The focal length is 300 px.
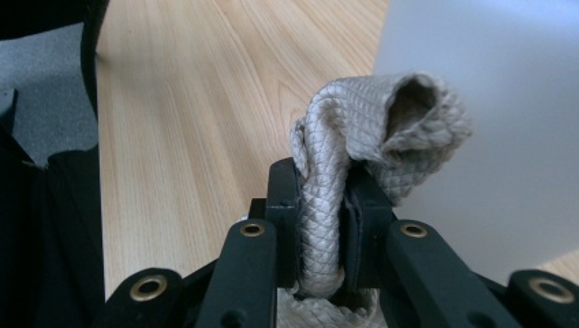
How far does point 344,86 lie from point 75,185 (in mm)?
256

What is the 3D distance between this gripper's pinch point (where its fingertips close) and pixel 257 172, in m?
0.066

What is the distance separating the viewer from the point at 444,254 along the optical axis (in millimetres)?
61

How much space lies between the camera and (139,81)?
227 mm

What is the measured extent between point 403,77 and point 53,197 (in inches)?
10.99

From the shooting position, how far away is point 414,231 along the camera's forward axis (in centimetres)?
7.1

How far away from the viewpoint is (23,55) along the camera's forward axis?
1.318 m

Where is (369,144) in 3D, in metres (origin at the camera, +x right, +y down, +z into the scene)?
(0.021, -0.005, 0.079)

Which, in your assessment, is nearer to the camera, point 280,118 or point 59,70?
point 280,118

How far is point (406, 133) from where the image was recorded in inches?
2.85

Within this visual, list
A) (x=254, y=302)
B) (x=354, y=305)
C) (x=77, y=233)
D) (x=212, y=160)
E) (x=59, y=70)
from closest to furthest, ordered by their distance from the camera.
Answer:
(x=254, y=302) → (x=354, y=305) → (x=212, y=160) → (x=77, y=233) → (x=59, y=70)

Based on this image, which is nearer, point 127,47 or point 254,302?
point 254,302

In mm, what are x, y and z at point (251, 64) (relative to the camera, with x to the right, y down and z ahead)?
(-29, -77, 232)

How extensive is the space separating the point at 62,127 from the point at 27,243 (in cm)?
106.9

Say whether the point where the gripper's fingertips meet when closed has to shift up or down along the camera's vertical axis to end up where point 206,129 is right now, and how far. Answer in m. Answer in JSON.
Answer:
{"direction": "up", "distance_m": 0.029}

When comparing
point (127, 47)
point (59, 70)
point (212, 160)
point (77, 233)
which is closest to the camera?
point (212, 160)

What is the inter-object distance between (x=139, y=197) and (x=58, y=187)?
133mm

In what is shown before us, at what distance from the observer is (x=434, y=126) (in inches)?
2.70

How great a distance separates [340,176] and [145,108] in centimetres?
17.5

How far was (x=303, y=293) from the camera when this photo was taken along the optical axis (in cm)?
8.5

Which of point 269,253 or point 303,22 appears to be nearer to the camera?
point 269,253

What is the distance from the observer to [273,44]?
0.804 feet

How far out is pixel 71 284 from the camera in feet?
0.673

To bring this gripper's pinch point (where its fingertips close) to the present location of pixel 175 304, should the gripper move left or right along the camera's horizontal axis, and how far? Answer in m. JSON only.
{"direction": "left", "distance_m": 0.029}

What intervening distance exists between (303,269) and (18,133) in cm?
138.1

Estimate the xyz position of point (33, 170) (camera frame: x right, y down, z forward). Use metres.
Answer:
(-0.236, 0.006, 0.272)

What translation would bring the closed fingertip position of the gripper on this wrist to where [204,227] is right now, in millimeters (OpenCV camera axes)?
(-53, 27, 42)
